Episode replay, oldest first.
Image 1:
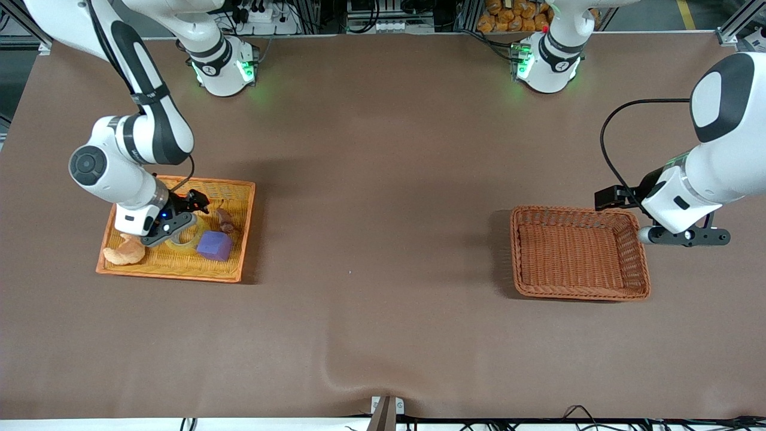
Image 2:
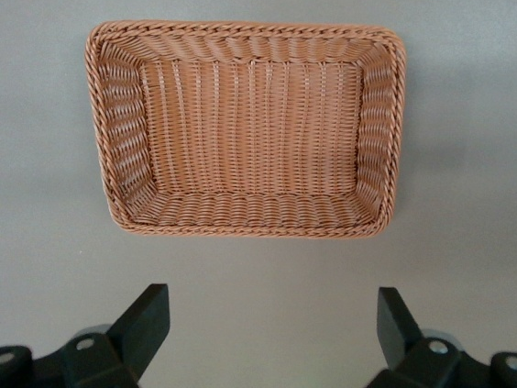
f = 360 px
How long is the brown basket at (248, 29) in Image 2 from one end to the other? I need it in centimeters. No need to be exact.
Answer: 34 centimeters
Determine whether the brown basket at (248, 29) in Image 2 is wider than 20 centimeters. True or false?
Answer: true
